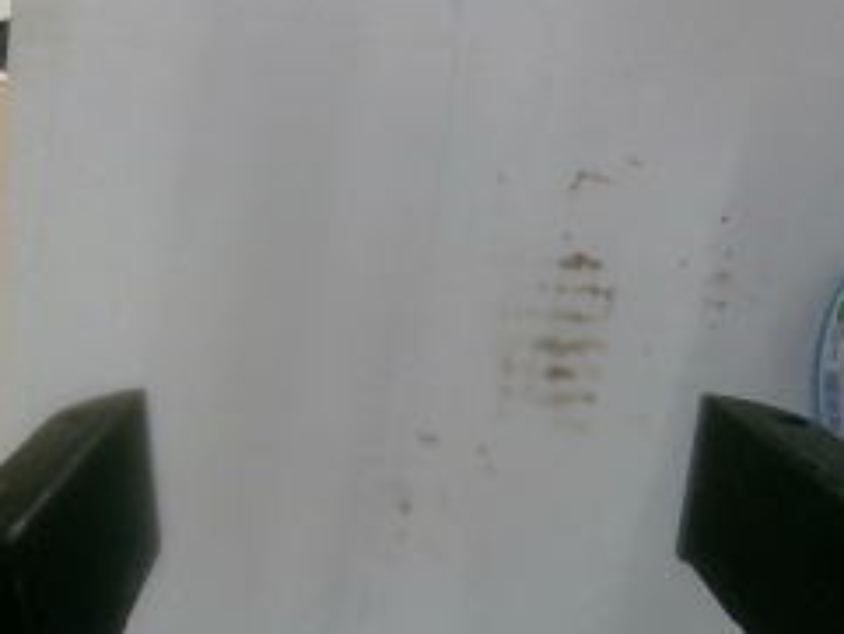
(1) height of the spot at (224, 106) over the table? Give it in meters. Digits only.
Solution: 0.000
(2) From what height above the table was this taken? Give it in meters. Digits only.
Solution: 0.324
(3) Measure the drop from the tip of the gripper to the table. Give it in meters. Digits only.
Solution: 0.213
